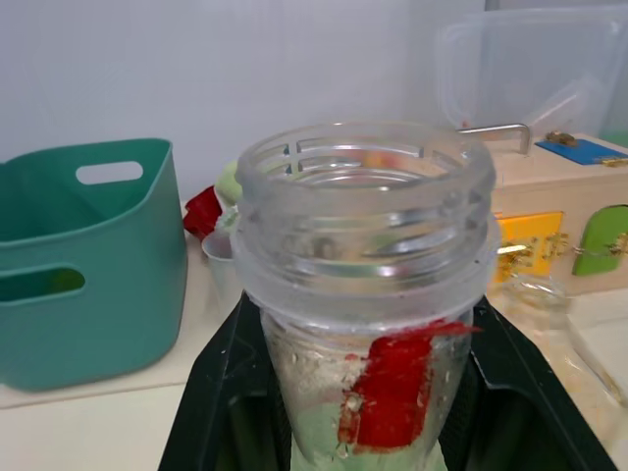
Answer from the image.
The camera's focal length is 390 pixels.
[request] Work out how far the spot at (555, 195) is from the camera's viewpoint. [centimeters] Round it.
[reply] 34
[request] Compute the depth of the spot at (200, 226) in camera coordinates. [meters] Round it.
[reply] 0.51
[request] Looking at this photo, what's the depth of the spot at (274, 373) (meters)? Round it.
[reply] 0.06
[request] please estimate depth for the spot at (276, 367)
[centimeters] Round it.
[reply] 6
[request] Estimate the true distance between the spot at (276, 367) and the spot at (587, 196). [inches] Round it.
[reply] 15
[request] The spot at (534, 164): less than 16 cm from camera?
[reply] No
